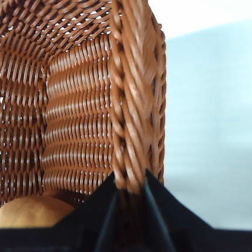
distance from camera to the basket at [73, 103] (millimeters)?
232 mm
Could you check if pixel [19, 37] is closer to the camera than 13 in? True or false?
true
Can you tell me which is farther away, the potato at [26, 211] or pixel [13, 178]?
pixel [13, 178]
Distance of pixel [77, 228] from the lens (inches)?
2.4 in
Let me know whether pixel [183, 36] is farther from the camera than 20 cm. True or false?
true
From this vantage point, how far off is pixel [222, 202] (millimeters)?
257 mm
